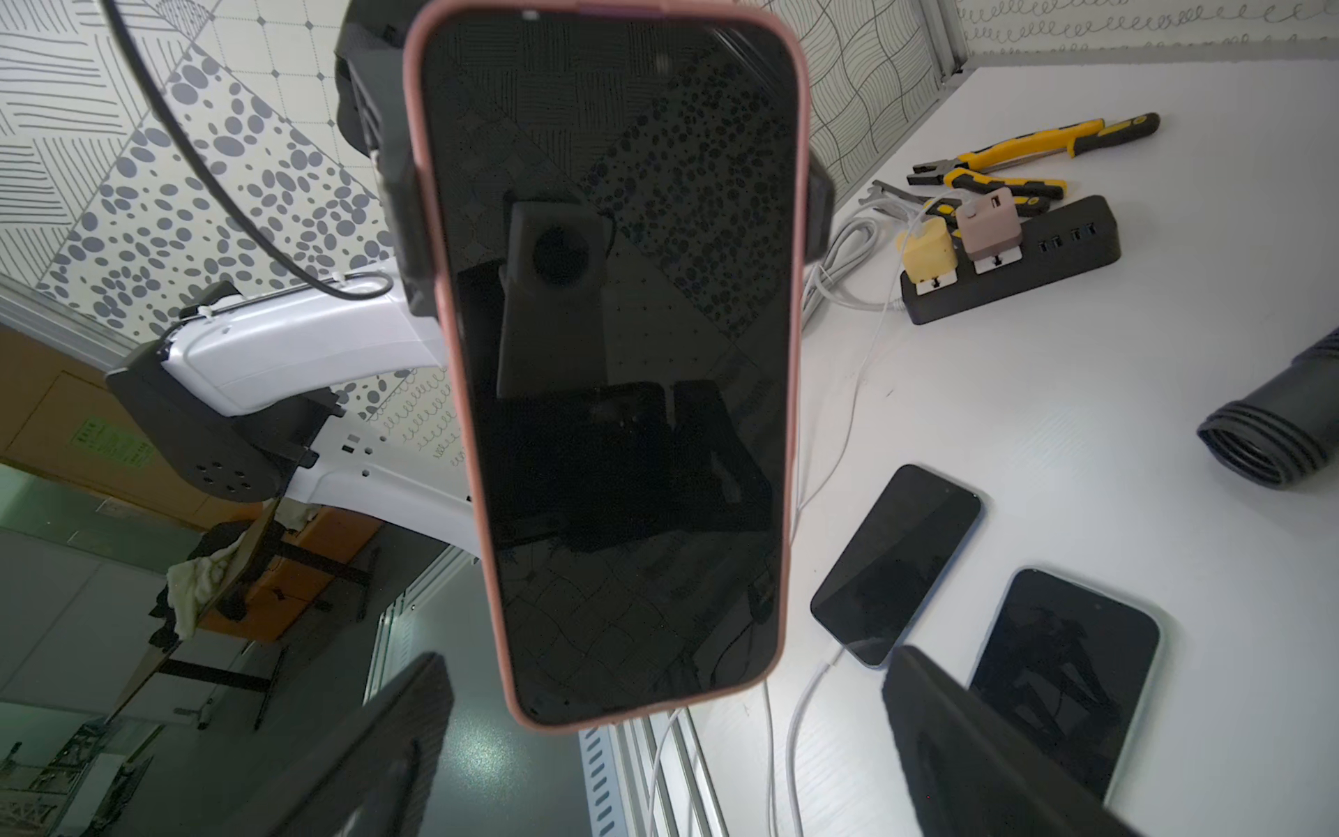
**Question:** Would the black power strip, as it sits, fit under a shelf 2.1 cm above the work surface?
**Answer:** no

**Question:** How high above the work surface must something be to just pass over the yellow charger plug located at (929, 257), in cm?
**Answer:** 7.5 cm

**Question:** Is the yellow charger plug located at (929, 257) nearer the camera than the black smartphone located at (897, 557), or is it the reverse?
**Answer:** the black smartphone

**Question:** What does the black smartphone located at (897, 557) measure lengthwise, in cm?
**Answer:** 14.6 cm

